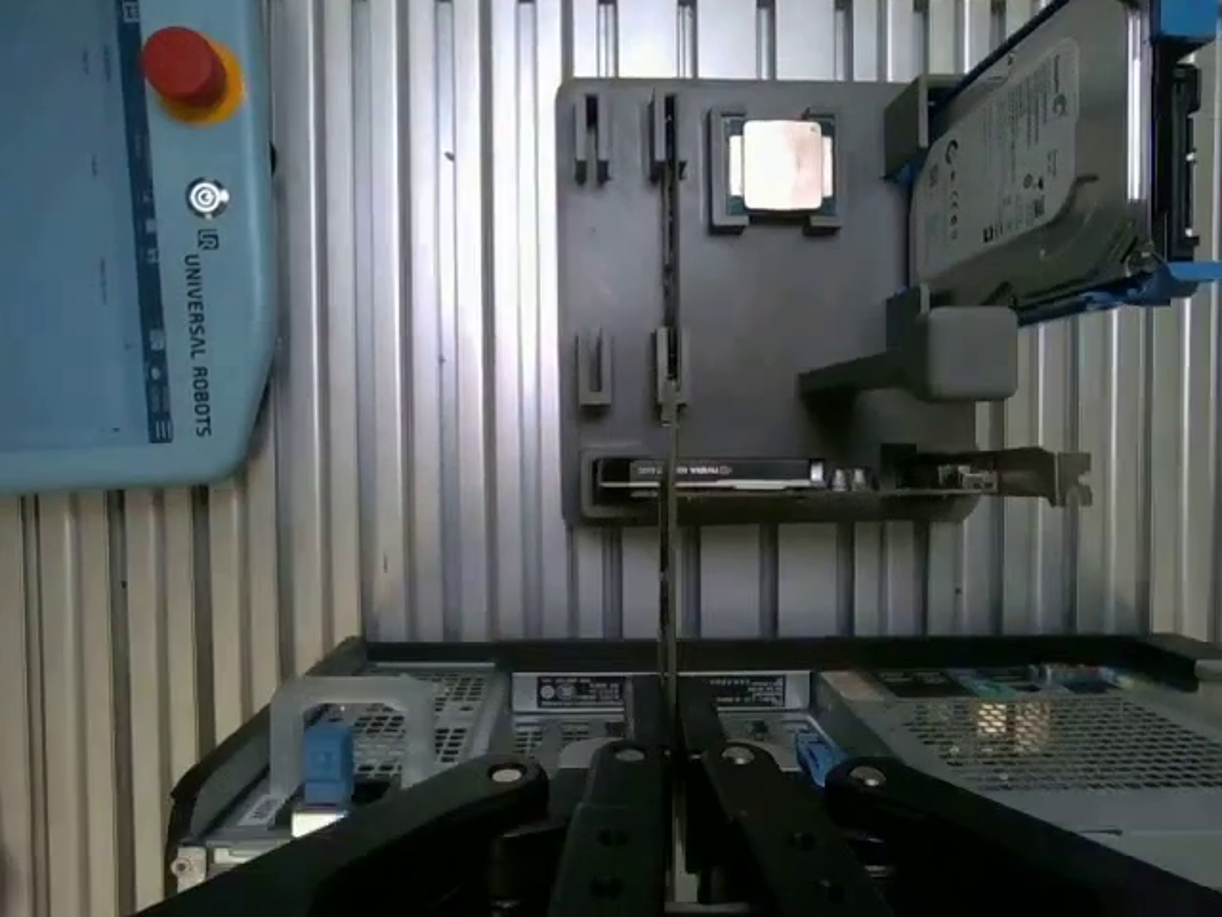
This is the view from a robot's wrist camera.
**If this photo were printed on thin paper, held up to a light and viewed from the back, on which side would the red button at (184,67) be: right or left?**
right

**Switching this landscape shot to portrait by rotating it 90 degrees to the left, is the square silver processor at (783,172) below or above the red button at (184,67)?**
above

